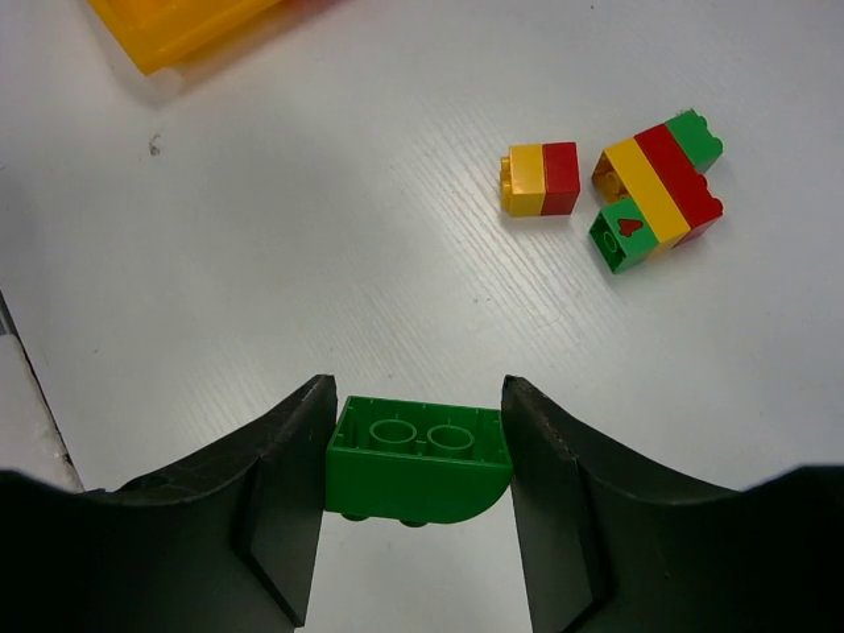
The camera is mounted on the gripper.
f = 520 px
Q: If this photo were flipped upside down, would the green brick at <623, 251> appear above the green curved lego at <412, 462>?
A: no
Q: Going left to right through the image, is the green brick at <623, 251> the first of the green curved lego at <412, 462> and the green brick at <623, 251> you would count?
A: no
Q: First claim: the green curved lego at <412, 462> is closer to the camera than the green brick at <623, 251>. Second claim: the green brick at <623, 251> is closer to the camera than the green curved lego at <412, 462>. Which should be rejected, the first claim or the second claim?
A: the second claim
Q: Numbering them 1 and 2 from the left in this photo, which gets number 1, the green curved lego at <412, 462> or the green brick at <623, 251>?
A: the green curved lego
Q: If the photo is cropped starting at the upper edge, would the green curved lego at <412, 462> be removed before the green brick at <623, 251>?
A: no
